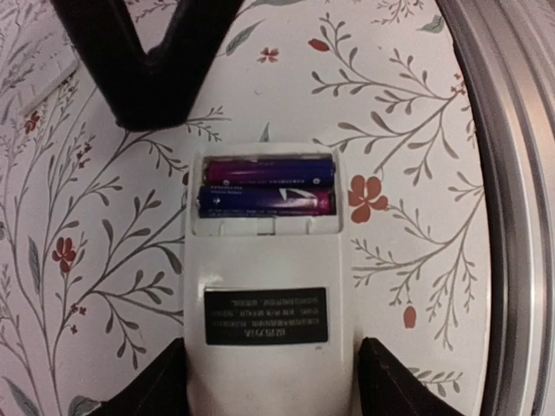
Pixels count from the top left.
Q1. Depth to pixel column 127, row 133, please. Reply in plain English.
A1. Along the camera's viewing axis, pixel column 127, row 133 is 12.2cm out.

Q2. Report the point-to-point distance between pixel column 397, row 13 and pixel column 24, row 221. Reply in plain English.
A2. The Euclidean distance from pixel column 397, row 13 to pixel column 24, row 221 measures 23.3cm.

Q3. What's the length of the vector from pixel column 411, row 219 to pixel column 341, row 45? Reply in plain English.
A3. Pixel column 411, row 219 and pixel column 341, row 45 are 9.0cm apart.

